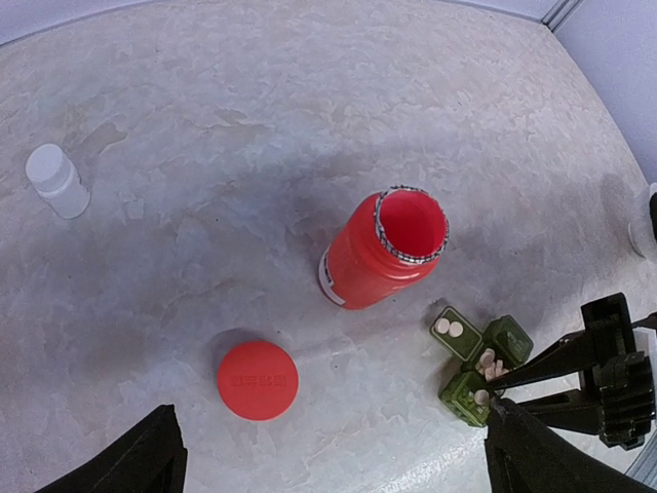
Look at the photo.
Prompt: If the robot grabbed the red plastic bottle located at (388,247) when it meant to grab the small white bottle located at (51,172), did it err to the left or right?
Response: Right

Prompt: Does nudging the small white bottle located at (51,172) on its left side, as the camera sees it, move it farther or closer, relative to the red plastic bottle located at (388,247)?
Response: Closer

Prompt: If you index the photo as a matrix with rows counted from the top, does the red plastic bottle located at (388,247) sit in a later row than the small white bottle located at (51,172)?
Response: Yes

